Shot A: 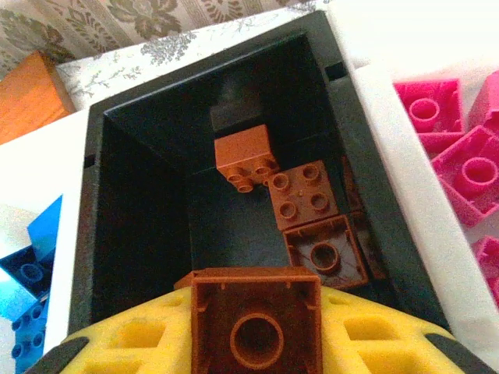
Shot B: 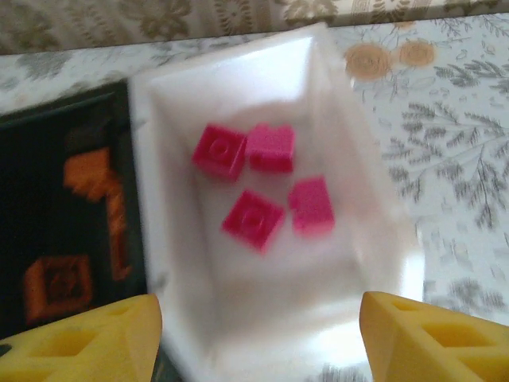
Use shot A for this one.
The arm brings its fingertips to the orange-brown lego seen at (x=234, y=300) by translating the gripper 0.6 centimeters to the left, 0.7 centimeters up and 0.6 centimeters back.
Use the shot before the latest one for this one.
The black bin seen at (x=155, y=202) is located 9.5 centimeters from the end effector's fingertips.
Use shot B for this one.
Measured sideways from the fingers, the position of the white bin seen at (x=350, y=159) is 5.1 centimeters to the right.
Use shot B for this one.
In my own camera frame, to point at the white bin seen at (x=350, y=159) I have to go up.
